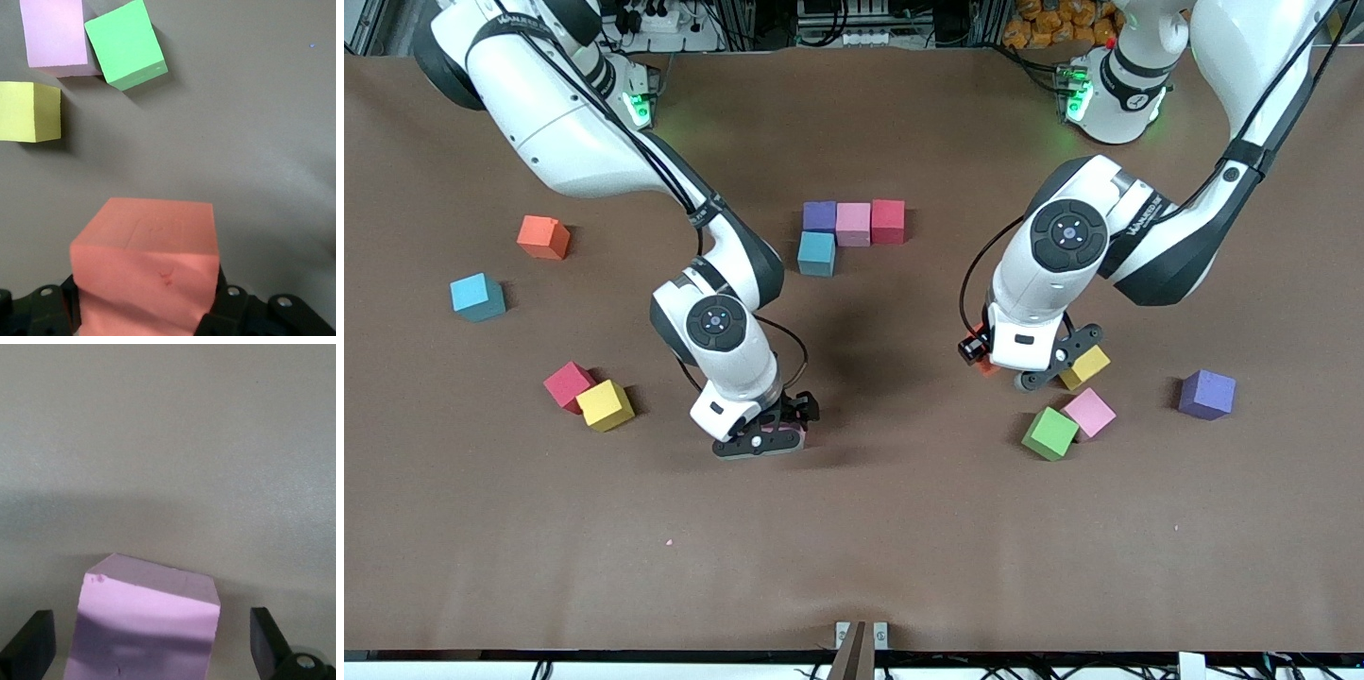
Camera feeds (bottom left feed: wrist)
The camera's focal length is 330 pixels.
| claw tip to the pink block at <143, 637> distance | 17 mm. |
